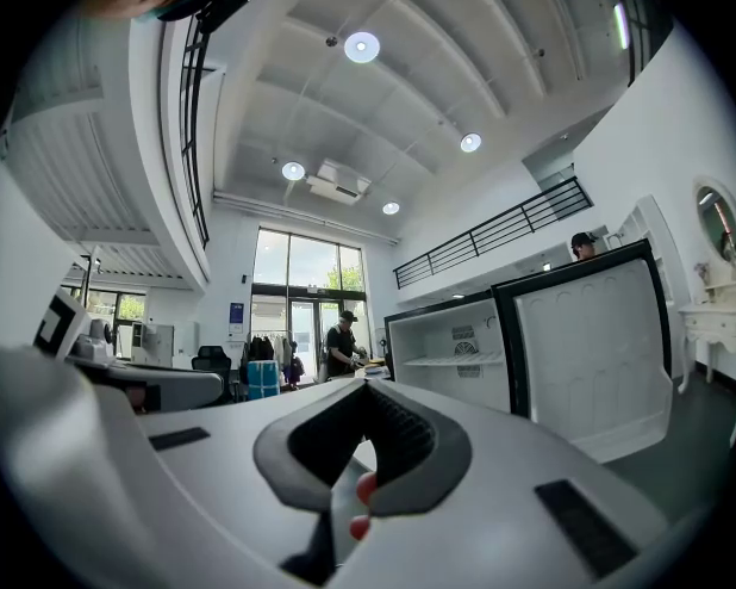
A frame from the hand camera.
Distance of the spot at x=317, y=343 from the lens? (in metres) Close to 4.538 m.
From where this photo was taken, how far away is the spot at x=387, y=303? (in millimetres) About 5927 mm from the camera.
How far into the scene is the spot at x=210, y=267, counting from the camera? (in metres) 3.263 m or so.
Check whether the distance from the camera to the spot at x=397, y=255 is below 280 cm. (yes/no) no
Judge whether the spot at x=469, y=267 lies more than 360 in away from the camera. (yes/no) no
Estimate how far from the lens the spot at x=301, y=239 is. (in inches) The depth is 195.8 in.
